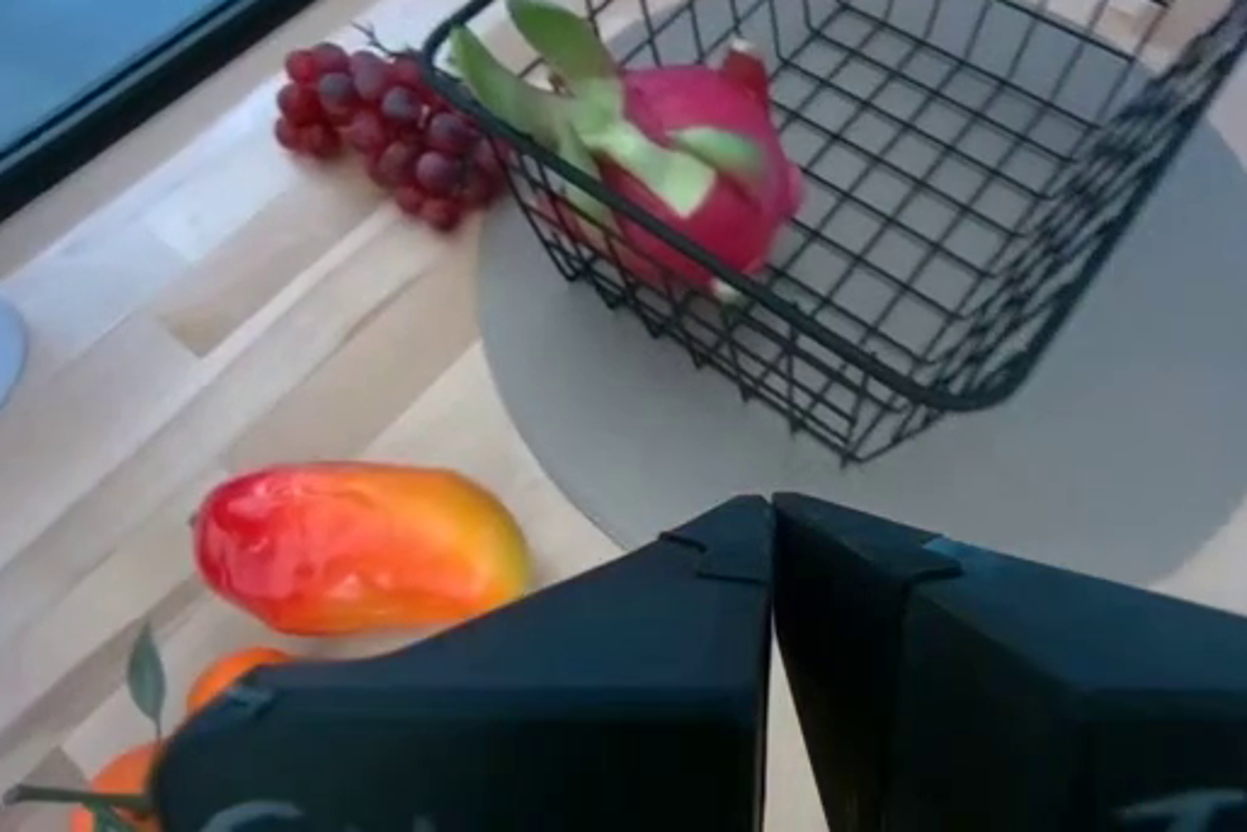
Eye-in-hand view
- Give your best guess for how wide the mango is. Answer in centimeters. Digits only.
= 5.9
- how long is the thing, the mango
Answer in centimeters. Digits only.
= 11.3
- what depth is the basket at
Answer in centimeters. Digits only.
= 36.2
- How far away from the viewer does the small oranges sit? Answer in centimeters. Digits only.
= 25.0
